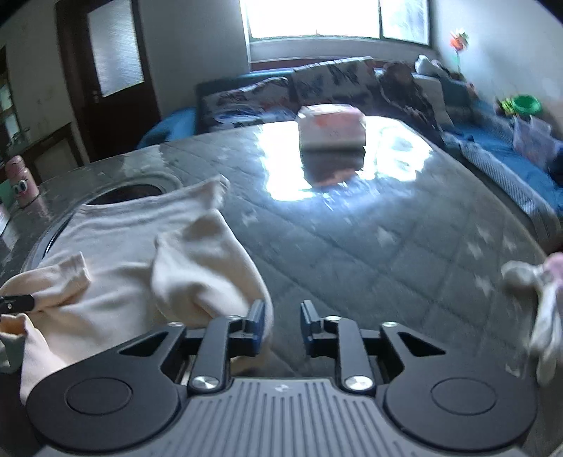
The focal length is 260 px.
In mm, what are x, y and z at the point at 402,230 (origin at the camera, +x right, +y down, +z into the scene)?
(123, -13, 247)

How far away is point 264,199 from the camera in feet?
1.026

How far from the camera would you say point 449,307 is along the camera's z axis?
0.174 meters

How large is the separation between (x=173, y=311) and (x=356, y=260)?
0.510ft

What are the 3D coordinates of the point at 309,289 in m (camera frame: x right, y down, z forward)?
(0.022, 0.037, 0.206)

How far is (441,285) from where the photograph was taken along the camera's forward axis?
191 millimetres

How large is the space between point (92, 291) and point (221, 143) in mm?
388

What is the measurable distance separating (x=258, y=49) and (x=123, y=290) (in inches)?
100.99

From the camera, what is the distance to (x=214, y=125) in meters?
1.508

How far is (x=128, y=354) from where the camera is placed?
66 mm

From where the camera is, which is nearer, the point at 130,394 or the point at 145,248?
the point at 130,394

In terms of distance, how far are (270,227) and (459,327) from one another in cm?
20.2

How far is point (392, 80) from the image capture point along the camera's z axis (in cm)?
143.4

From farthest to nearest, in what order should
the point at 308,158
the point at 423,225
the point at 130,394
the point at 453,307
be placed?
the point at 308,158 → the point at 423,225 → the point at 453,307 → the point at 130,394

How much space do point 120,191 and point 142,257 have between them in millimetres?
237

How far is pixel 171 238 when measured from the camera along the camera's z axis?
237mm

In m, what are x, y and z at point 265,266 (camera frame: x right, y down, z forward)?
(-0.014, 0.020, 0.230)

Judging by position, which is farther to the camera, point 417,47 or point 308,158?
point 417,47

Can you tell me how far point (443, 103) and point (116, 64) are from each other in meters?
2.820

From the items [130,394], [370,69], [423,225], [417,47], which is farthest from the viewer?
[417,47]

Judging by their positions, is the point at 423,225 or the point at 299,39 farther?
the point at 299,39

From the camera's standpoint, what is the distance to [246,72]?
1.651 metres

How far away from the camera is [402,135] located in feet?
1.517
